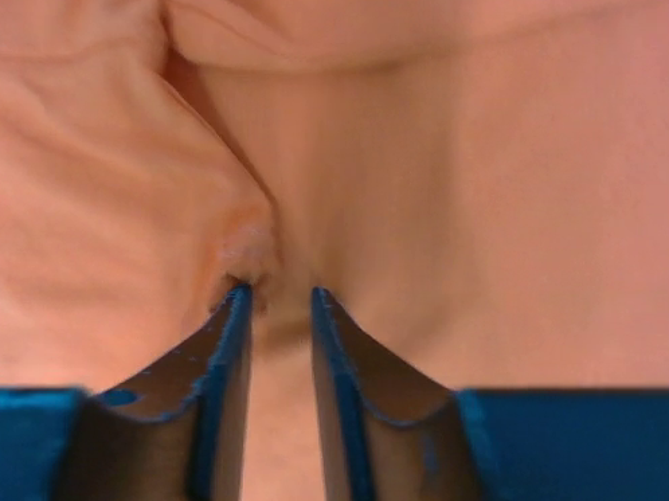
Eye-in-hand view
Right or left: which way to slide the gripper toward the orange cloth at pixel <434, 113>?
right
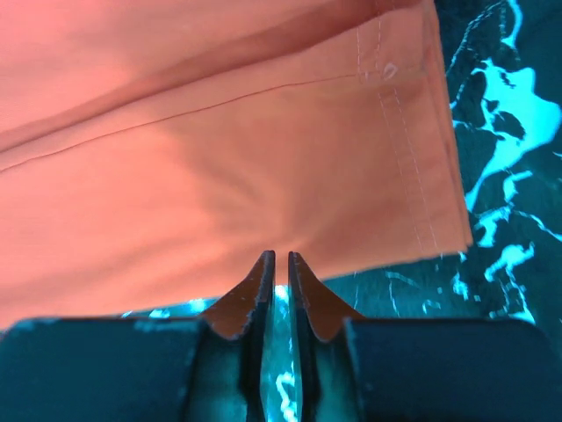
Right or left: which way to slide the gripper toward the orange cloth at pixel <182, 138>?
left
